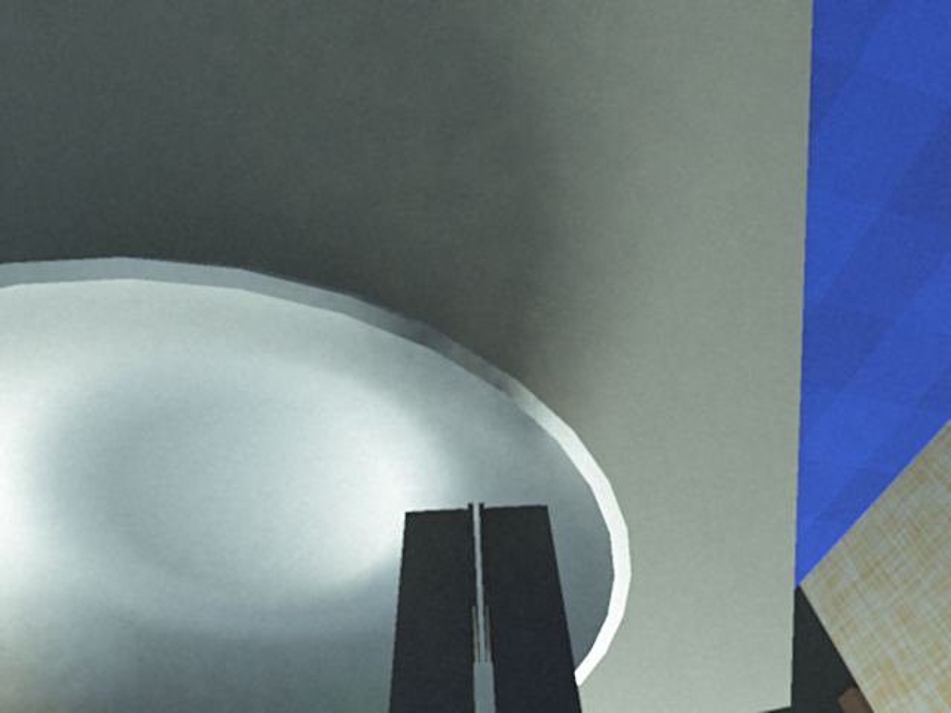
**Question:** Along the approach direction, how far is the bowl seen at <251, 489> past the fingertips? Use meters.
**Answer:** 0.023 m.

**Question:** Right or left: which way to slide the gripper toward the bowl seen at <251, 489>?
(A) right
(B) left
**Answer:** B

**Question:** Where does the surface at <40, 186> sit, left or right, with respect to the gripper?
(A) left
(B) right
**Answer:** A

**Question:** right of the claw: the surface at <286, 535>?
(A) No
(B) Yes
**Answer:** A

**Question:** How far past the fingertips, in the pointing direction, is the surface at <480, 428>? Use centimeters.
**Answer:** 1.6 cm.

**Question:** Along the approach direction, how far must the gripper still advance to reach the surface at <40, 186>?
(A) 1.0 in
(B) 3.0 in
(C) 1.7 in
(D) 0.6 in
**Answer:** A

